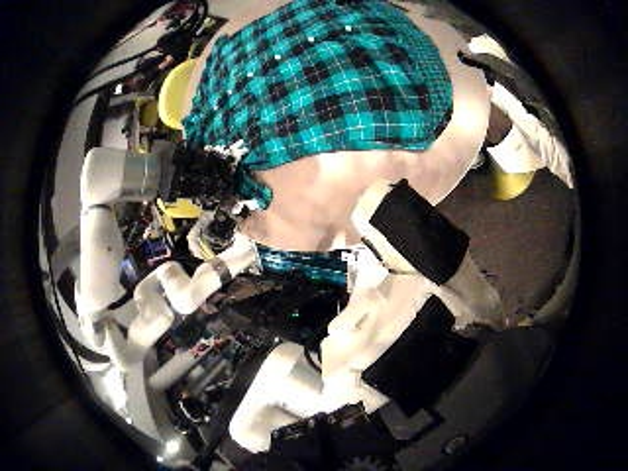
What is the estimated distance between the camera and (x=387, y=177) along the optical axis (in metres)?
0.21

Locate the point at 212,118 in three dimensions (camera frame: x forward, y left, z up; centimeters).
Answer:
(29.8, 26.7, 31.4)

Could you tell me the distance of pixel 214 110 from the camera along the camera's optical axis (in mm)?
287

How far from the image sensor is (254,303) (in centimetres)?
45.0

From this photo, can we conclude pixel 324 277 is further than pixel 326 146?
Yes

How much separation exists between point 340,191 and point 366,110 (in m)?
0.14

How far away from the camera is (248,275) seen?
564 millimetres

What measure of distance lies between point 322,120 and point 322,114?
0.01 metres

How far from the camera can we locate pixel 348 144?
0.20m

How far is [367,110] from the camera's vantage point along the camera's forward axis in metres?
0.17

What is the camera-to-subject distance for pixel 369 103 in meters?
0.17

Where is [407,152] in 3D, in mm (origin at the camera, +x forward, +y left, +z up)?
(179, -147, 119)

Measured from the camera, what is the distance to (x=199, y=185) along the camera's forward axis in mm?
198

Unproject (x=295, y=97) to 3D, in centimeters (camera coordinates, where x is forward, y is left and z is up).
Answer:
(20.7, 2.5, 24.2)

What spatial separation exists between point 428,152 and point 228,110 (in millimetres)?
434

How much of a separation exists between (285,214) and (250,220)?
12.5 centimetres

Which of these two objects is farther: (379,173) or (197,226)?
(197,226)

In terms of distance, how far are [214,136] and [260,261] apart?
1.445ft

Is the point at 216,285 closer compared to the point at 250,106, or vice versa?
the point at 250,106

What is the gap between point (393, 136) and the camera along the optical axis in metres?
0.17

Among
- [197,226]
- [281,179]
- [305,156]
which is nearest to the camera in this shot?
[305,156]

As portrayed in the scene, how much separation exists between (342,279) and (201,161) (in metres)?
0.42

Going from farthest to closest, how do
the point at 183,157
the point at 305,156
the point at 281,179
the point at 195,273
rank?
the point at 195,273, the point at 281,179, the point at 305,156, the point at 183,157
